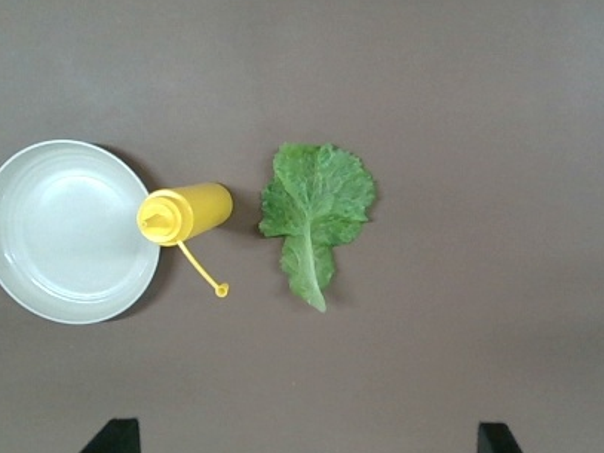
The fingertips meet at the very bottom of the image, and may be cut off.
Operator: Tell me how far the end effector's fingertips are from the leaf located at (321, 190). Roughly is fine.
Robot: It's 44 cm.
